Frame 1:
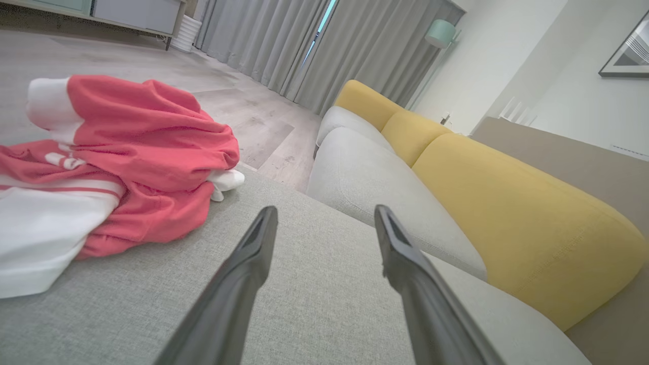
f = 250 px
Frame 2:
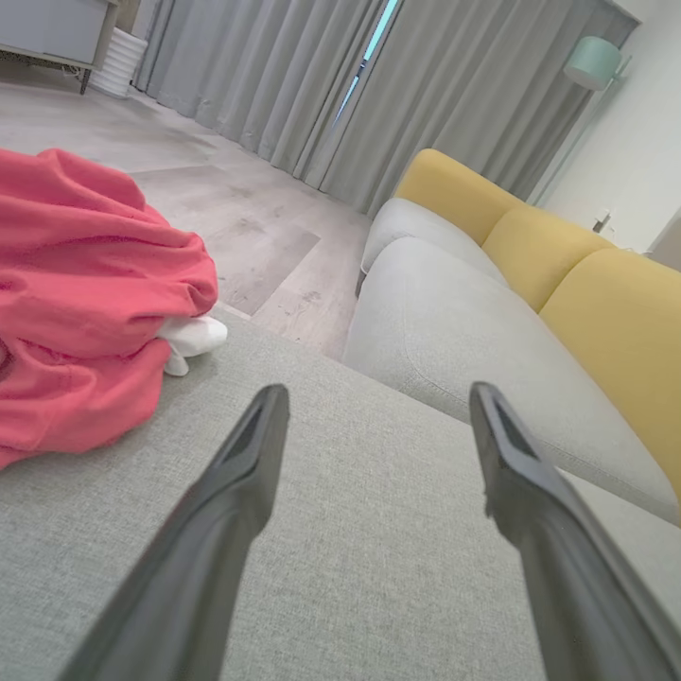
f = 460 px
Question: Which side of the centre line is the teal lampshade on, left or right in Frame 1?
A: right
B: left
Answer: A

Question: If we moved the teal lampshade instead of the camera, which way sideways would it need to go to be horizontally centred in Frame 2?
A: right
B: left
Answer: B

